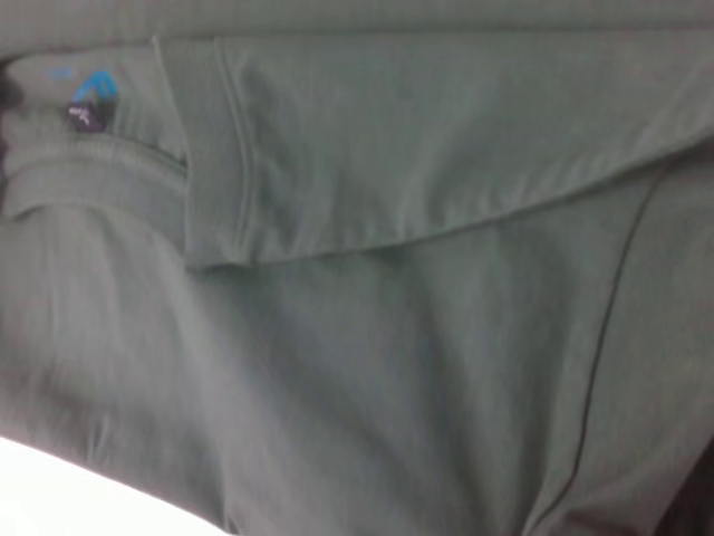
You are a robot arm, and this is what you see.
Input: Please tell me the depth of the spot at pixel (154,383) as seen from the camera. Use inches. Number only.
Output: 11.4
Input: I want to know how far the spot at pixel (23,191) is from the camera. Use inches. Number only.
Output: 12.6
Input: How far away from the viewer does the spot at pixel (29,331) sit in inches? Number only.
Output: 12.8
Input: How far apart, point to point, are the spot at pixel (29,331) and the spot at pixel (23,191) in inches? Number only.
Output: 2.6
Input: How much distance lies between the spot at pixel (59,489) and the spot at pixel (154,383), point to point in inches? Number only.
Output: 3.3
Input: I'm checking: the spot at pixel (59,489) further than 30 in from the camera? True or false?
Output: false
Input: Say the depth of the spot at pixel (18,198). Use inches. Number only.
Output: 12.7
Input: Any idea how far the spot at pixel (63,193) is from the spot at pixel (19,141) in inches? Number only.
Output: 1.6
